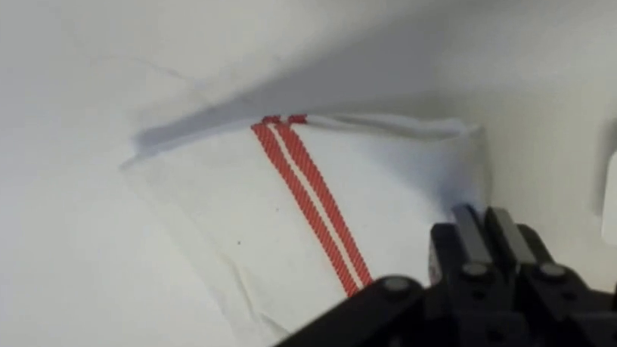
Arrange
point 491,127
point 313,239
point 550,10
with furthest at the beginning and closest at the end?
point 313,239 > point 491,127 > point 550,10

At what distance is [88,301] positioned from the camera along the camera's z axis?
0.319 metres

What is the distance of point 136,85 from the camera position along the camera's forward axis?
0.835ft

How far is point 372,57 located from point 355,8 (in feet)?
0.073

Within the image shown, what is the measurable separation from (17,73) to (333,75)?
0.134 metres

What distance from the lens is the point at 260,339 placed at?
0.332 m

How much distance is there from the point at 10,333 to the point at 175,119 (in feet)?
0.562

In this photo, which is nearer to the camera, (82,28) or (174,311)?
(82,28)

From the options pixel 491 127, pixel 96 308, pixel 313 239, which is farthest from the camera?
pixel 96 308

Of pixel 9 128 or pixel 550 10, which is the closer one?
pixel 550 10

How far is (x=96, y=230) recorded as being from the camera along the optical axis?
0.294m

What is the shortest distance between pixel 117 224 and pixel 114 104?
66mm

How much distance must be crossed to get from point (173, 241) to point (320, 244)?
2.99 inches

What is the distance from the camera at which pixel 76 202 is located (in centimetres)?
28.6

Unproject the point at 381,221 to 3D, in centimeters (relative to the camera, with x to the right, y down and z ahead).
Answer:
(3.6, 2.3, 26.9)

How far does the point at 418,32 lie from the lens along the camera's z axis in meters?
0.237

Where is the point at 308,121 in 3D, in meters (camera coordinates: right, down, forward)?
(0.000, -0.024, 0.255)

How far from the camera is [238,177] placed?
0.898 ft

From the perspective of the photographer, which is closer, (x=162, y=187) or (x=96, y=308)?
(x=162, y=187)

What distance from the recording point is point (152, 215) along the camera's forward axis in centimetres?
28.9

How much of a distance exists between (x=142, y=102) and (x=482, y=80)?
0.153 m

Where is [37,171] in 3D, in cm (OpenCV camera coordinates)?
(-12.6, -0.1, 27.8)

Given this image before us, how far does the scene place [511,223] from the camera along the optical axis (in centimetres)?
15.2
